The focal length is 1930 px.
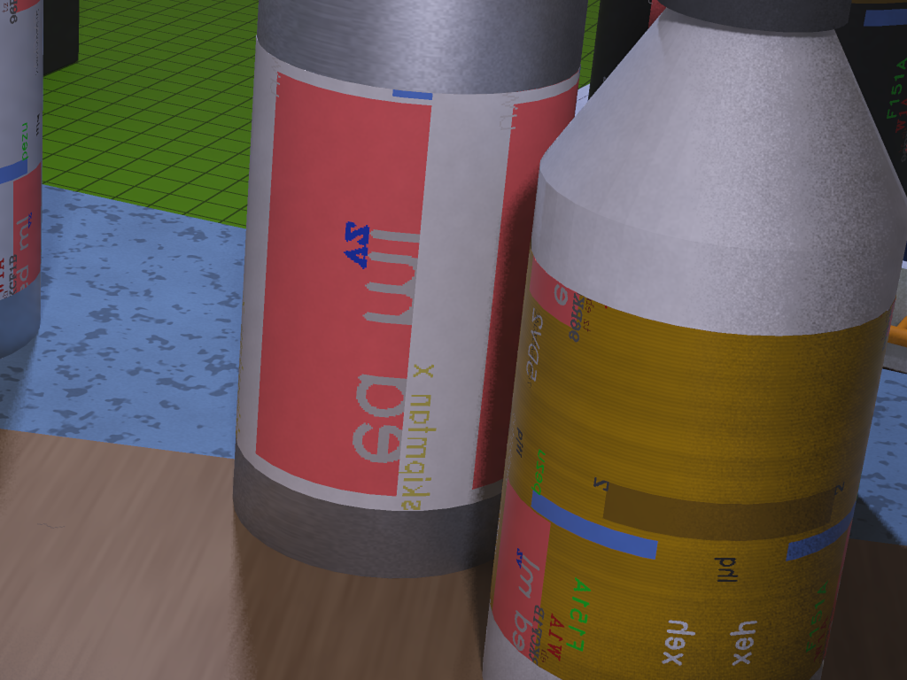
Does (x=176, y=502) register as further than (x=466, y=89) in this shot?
Yes

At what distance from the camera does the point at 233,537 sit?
0.39 metres

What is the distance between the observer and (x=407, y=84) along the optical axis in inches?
13.26

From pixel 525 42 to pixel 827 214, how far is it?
7.5 cm

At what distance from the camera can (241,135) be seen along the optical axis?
106.65 inches

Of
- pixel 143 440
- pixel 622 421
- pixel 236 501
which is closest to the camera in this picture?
pixel 622 421

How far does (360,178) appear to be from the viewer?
0.34 meters

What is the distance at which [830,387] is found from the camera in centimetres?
29.9

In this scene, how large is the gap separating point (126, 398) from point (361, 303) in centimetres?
10.5

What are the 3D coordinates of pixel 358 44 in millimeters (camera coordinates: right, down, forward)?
(-17, -51, 336)

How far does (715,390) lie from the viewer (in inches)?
11.56

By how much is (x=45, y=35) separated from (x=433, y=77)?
2.62m

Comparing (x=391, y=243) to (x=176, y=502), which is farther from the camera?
(x=176, y=502)

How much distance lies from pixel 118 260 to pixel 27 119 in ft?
0.27

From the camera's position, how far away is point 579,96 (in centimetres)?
145.6

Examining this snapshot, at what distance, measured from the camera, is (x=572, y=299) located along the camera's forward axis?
300 millimetres

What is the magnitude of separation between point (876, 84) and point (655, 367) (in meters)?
0.10

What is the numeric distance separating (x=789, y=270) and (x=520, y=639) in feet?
0.27

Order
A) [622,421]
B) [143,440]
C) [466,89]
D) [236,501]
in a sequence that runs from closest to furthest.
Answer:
[622,421] → [466,89] → [236,501] → [143,440]

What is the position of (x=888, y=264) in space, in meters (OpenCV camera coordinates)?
(0.067, -0.012, 0.298)

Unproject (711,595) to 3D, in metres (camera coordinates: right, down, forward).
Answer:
(0.041, 0.041, 0.308)

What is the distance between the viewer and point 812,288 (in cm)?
28.9
